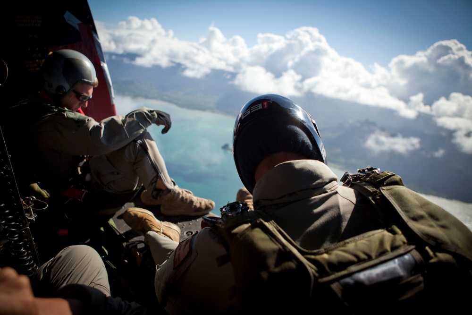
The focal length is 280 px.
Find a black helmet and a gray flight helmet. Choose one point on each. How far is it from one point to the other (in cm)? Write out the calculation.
Black helmet: pixel (272, 133), depth ≈ 78.7 cm
Gray flight helmet: pixel (66, 72), depth ≈ 125.3 cm
Offset across the image ≈ 93.0 cm
Depth offset = 125.3 − 78.7 = 46.6 cm
Distance = √(offset across the image² + depth offset²) = √(93.0² + 46.6²) = 104.0 cm
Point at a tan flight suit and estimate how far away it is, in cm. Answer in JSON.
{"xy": [102, 147], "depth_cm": 121.0}
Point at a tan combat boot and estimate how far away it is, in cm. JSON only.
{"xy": [150, 223], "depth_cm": 115.7}
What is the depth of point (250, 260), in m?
0.526
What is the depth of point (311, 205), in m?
0.627
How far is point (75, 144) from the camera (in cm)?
120.6
